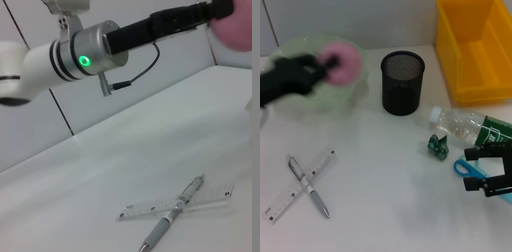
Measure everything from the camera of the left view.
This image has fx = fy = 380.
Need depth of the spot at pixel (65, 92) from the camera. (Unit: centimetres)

roughly 86.8cm

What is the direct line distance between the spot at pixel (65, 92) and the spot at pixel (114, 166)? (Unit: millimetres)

roughly 287mm

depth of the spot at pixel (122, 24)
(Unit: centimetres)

roughly 87.0cm

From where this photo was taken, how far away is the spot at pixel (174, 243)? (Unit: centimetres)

roughly 41.0cm

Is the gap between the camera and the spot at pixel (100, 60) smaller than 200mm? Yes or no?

no

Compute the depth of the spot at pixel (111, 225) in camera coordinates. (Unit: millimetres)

roughly 489mm

